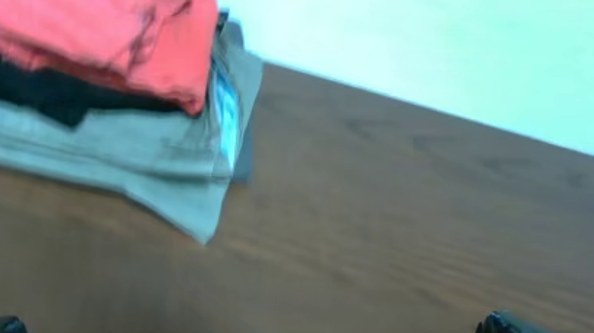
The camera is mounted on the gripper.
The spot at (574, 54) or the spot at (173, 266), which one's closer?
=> the spot at (173, 266)
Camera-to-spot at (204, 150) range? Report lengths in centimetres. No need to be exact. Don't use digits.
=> thirty-nine centimetres
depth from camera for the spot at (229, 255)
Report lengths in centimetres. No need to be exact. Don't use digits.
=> thirty-eight centimetres
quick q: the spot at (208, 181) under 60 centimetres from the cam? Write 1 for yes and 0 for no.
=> 1
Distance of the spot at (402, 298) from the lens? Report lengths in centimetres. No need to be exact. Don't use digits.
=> forty-one centimetres
